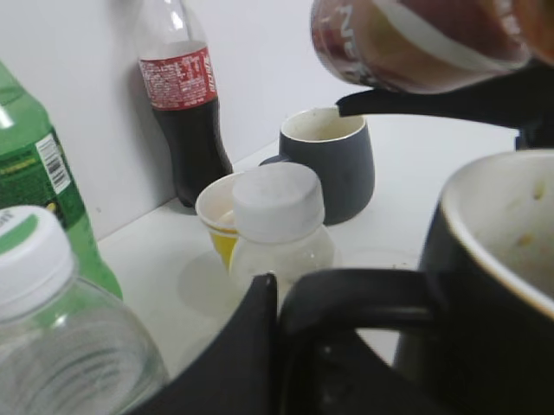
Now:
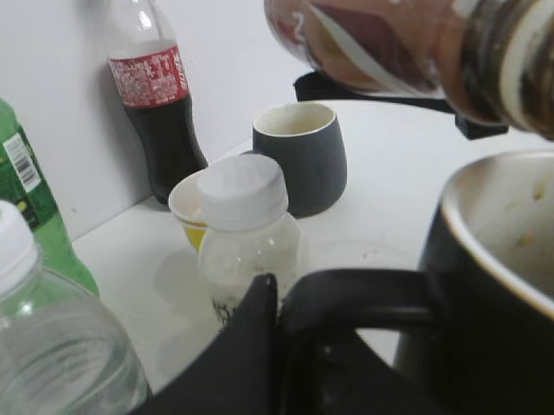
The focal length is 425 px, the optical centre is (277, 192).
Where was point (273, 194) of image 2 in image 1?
[310, 206]
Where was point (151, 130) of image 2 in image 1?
[179, 132]
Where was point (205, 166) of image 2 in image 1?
[230, 169]
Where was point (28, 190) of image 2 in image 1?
[58, 191]
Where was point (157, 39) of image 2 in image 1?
[187, 40]
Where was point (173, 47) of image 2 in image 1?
[203, 48]
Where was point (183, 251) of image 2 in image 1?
[207, 255]
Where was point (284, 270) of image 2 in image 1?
hidden
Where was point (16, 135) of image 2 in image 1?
[49, 135]
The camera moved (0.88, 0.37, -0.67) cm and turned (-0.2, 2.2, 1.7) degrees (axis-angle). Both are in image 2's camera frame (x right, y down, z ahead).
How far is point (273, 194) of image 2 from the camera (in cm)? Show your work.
In image 1: (310, 206)
Lens distortion: small
Corrected for the turn = (310, 206) rotated by (0.2, -2.2, -1.7) degrees = (294, 204)
Disparity in x = 294 - 273 = 21 px
Pixels from centre = 294 - 277 = 17 px
Depth = (focal length · move right - pixels from centre · move ahead) / disparity = (425 · 0.88 - 17 · (-0.67)) / 21 = (374 - (-11.39)) / 21 = 385.39 / 21 = 18.4 cm
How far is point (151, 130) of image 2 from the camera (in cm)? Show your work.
In image 1: (179, 132)
Lens distortion: small
Corrected for the turn = (179, 132) rotated by (0.2, -2.2, -1.7) degrees = (160, 133)
Disparity in x = 160 - 151 = 9 px, too small to triangulate
Estimated depth ≈ 39.7 cm
